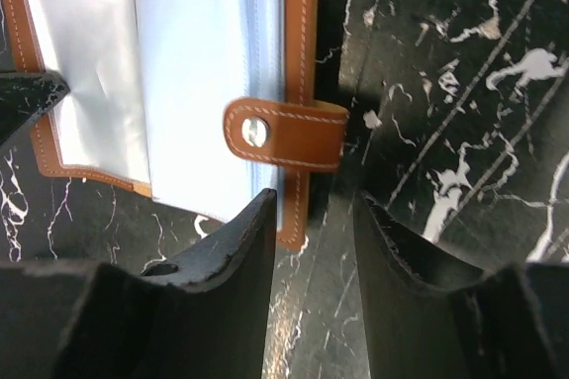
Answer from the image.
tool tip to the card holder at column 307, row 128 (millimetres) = 37
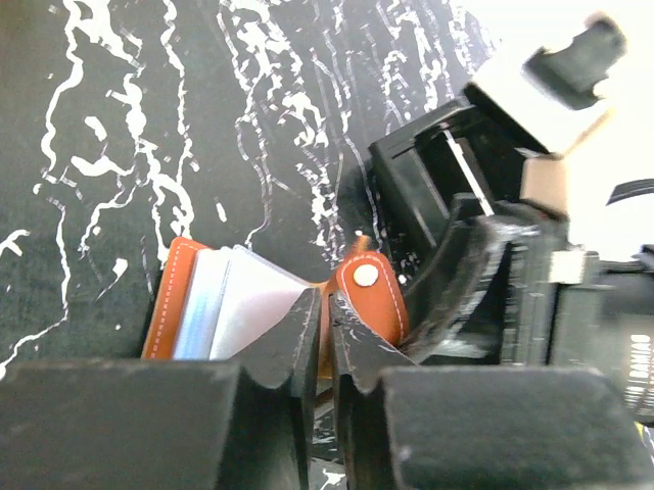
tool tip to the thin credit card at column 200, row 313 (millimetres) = 64
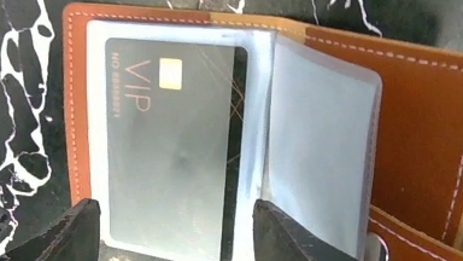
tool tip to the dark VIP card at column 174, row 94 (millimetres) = 47
